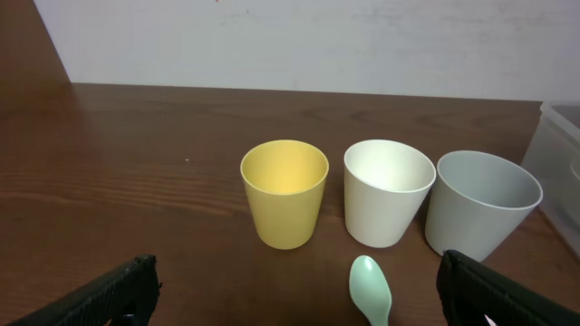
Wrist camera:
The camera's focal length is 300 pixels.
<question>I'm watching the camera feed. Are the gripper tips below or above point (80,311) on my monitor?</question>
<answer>Above</answer>
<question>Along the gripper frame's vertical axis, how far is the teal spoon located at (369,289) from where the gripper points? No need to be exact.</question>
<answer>12 cm down</answer>
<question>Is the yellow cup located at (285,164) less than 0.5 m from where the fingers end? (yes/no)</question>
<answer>Yes</answer>
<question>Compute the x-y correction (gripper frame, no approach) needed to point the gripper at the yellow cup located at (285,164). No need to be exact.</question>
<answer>1 cm to the left; 6 cm down</answer>
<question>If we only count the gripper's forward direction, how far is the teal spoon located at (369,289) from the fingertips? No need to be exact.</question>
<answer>Roughly 10 cm</answer>
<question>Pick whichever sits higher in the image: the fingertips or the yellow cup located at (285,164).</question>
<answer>The yellow cup located at (285,164)</answer>
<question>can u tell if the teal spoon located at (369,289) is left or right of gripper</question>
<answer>Right</answer>
